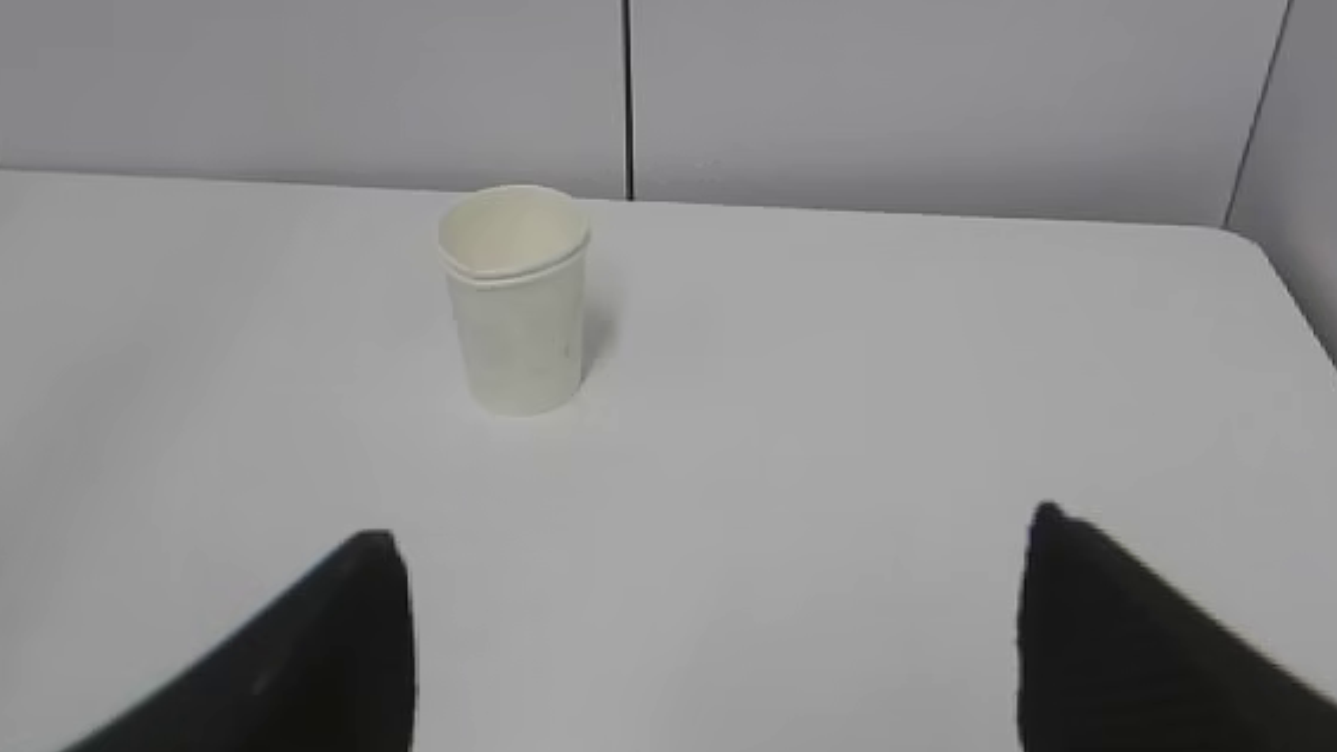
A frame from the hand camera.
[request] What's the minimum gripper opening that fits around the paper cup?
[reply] 57 mm.
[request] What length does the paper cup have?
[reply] 107 mm.
